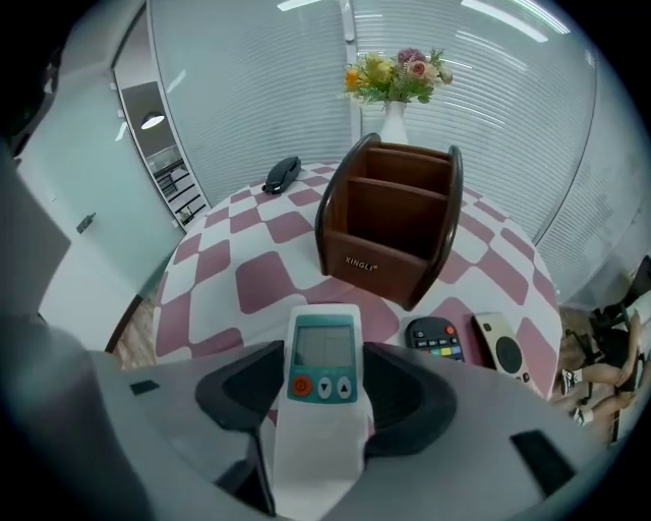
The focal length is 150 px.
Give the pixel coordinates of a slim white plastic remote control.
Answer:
[323, 356]

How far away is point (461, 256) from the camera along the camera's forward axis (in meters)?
0.166

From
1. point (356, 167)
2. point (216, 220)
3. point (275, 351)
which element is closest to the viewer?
point (275, 351)

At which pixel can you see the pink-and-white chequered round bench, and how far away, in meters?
[254, 281], 0.176 meters

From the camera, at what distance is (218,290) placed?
174 millimetres

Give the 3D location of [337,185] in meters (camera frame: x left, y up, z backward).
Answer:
(-0.011, 0.068, -0.120)

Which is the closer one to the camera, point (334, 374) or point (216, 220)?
point (334, 374)

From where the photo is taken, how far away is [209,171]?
29.77 inches

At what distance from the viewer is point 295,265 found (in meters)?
0.186

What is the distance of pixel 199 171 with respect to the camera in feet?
2.523

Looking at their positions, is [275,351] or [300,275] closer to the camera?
[275,351]

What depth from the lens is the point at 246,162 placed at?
0.670 meters

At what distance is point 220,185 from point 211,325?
1064 millimetres

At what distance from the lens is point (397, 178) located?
0.140 metres

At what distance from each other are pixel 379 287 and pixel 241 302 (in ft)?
0.483

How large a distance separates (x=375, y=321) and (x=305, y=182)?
1.284 feet

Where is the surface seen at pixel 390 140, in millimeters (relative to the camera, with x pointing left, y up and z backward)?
(-179, 343, -332)

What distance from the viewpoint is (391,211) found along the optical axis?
5.00 inches

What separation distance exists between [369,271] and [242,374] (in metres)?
0.114
